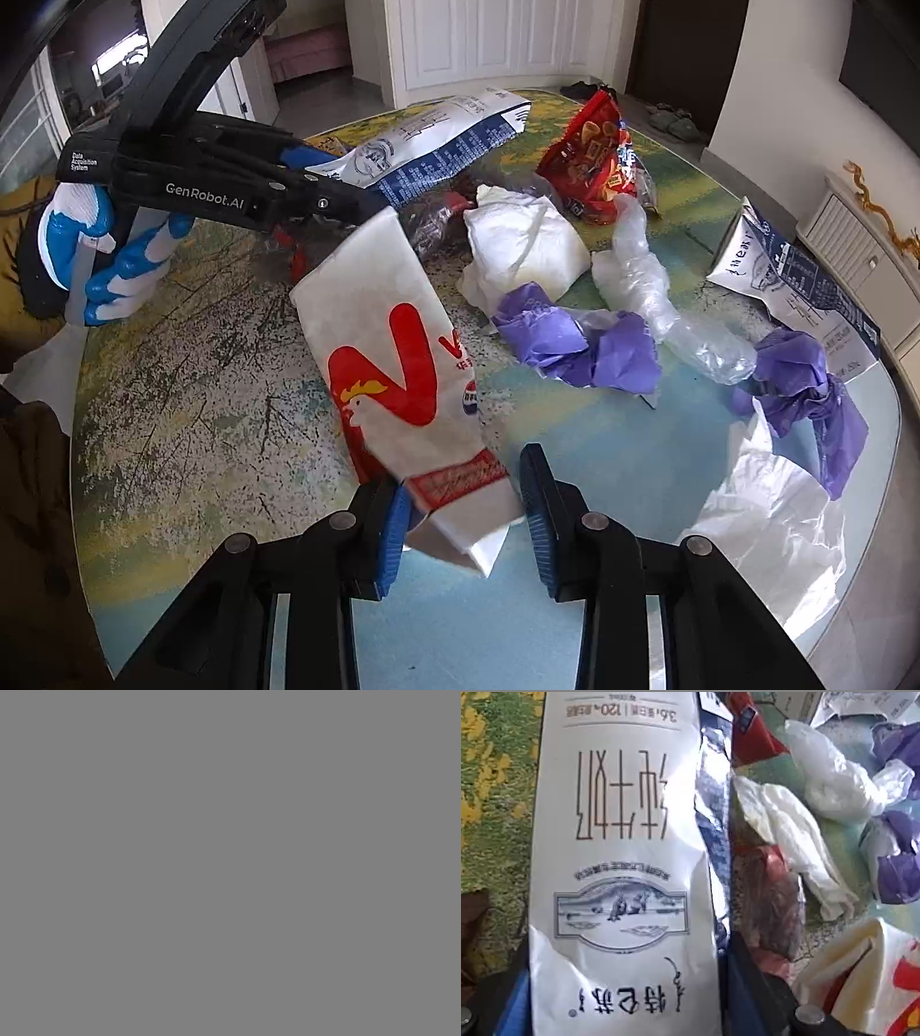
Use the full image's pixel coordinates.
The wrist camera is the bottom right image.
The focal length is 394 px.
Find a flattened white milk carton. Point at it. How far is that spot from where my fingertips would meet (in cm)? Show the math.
Where the fingertips would meet: at (633, 939), depth ≈ 13.1 cm
Flattened white milk carton: at (623, 815), depth ≈ 10.9 cm
Ahead = object depth − fingertip depth = 10.9 − 13.1 = -2.2 cm
Right of the fingertips ≈ -0.3 cm
Down from the fingertips ≈ -4.1 cm
Straight-line distance = √(ahead² + right² + down²) = √((-2.2)² + (-0.3)² + (-4.1)²) = 4.7 cm
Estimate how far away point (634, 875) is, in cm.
10.5
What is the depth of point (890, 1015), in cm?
11.7
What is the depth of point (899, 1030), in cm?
11.6
